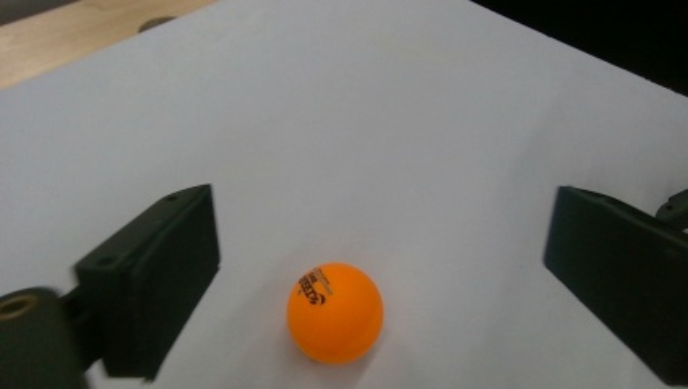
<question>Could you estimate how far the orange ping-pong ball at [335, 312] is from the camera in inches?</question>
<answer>About 5.1 inches from the camera.</answer>
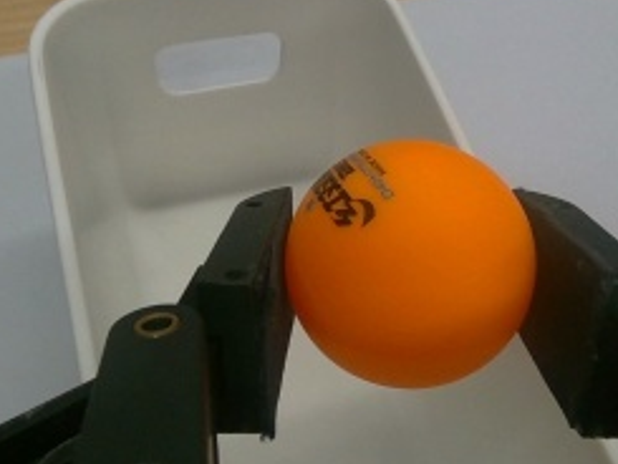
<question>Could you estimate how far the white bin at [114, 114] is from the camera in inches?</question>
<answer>About 7.3 inches from the camera.</answer>
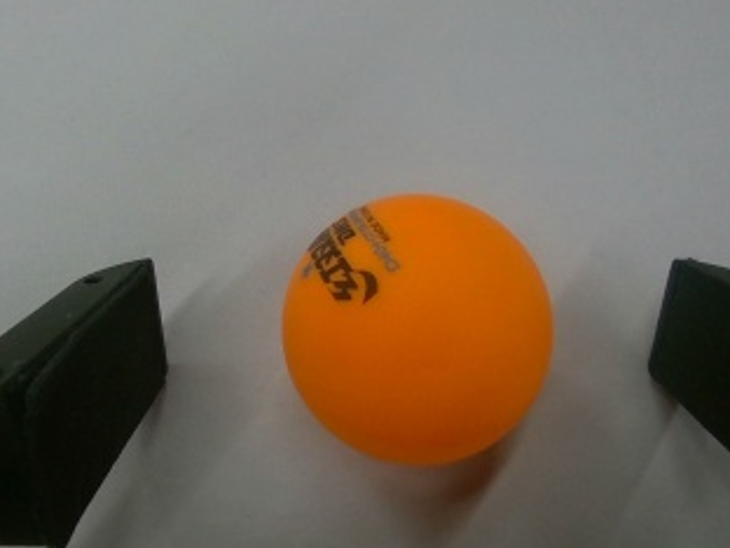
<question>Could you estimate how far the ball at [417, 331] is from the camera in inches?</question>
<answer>About 2.4 inches from the camera.</answer>
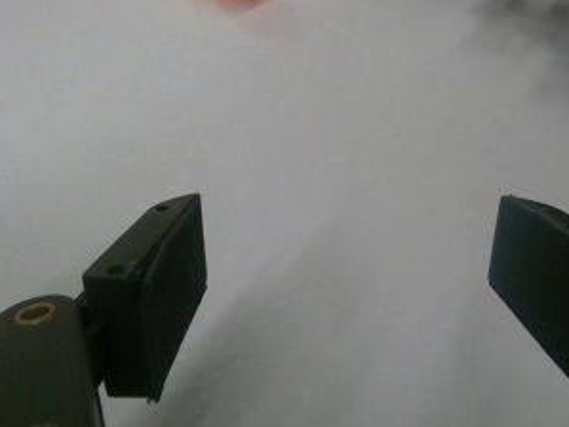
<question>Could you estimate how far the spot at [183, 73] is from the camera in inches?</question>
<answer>About 7.7 inches from the camera.</answer>
